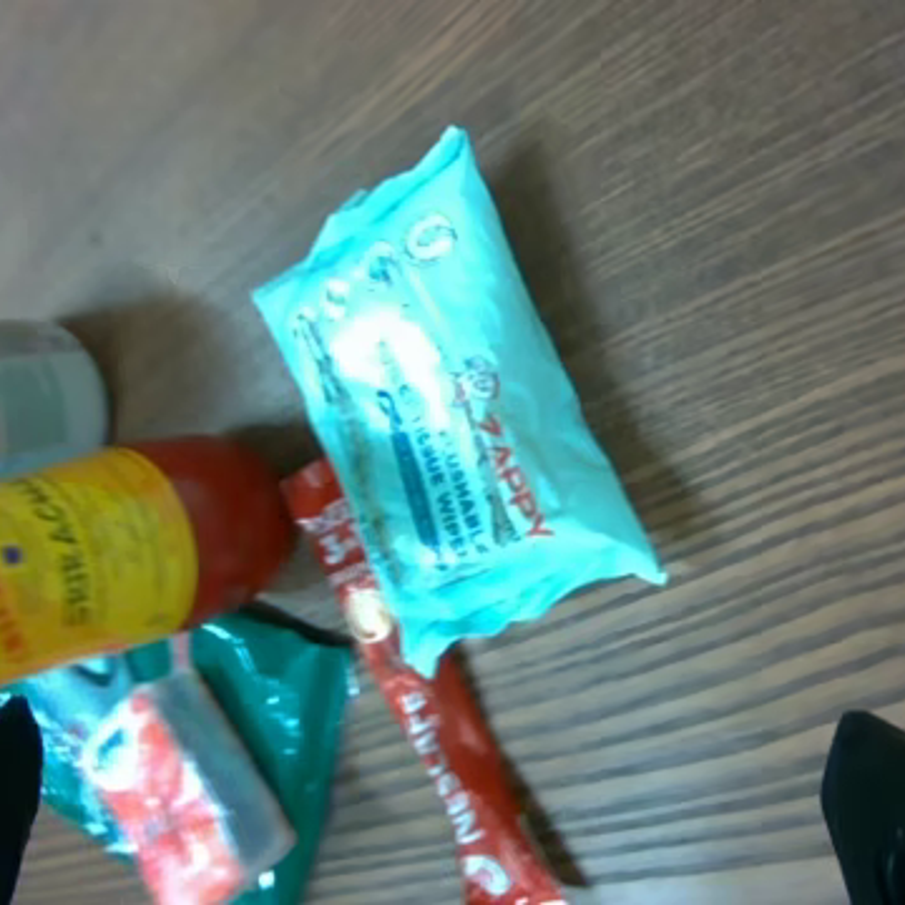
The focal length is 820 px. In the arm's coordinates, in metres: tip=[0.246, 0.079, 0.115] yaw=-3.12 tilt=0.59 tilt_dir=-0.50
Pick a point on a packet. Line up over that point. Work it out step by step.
Packet: at (499, 524)
Going straight down, the gripper lands at: (691, 523)
Offset right in the image ≈ -0.037 m
Offset up in the image ≈ 0.004 m
Image right, in the arm's axes = (cos(yaw), sin(yaw)) = (cos(-3.12), sin(-3.12)) = (-1.000, -0.022)
Image up, in the arm's axes = (-sin(yaw), cos(yaw)) = (0.022, -1.000)
Move = offset right × image right + offset up × image up = -0.037 × (-1.000, -0.022) + 0.004 × (0.022, -1.000) = (0.037, -0.003) m
Goal = tip + move = (0.246, 0.079) + (0.037, -0.003) = (0.283, 0.076) m
Distance to move = √(0.037² + (-0.003)²) = 0.037 m
Already lined up (within 0.02 m)? 0.037 ≥ 0.02, so no
